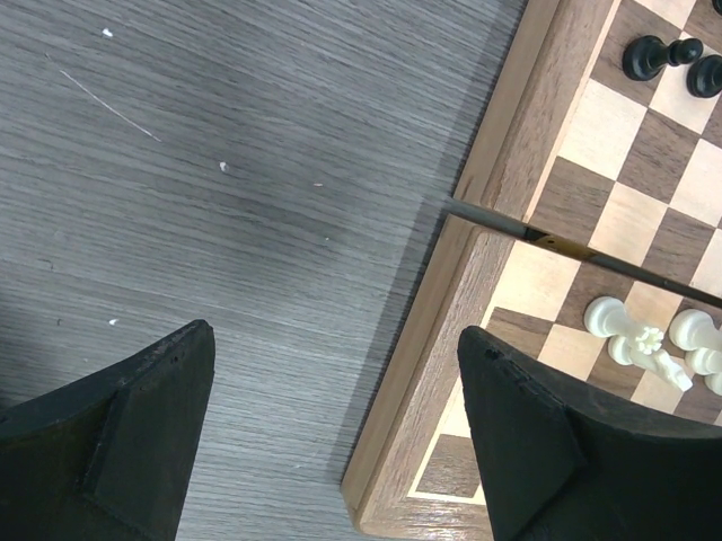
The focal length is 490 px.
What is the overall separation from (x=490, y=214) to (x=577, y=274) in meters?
0.042

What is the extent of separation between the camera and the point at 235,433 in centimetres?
20.9

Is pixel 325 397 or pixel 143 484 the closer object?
pixel 143 484

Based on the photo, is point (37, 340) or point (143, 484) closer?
point (143, 484)

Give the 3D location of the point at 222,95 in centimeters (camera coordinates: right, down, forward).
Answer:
(-4.9, -6.2, 17.1)

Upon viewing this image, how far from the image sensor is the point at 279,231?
0.190 m

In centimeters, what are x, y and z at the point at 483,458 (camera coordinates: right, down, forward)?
(3.0, 4.7, 12.2)

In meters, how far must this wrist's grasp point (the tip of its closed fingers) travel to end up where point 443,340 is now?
0.061

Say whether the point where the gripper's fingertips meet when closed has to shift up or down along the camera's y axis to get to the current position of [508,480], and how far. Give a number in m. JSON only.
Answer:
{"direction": "down", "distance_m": 0.026}

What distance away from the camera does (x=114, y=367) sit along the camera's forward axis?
102 mm

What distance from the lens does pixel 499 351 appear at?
0.116 m

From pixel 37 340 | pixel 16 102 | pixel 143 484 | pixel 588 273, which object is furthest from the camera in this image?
pixel 588 273

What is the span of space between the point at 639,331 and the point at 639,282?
0.035 m

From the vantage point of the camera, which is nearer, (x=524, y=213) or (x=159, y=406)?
(x=159, y=406)

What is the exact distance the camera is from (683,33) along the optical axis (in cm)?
18.7

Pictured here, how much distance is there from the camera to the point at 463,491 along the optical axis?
8.68 inches

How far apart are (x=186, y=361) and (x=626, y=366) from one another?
19.7 cm

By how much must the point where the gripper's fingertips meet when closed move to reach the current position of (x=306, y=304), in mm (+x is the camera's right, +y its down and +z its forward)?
(-15, -4, 53)

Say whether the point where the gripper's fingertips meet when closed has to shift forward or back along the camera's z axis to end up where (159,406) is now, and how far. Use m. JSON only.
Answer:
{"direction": "back", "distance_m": 0.047}

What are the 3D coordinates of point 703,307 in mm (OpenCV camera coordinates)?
(156, 17, 227)

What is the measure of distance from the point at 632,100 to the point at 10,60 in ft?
0.717

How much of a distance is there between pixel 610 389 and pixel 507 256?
0.092 meters

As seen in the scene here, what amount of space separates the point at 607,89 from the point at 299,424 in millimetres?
184

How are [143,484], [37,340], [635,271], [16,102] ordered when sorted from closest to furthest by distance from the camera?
[143,484]
[16,102]
[37,340]
[635,271]

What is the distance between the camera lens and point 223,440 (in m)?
0.209

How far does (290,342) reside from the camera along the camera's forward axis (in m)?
0.205

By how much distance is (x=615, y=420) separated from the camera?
0.239 feet
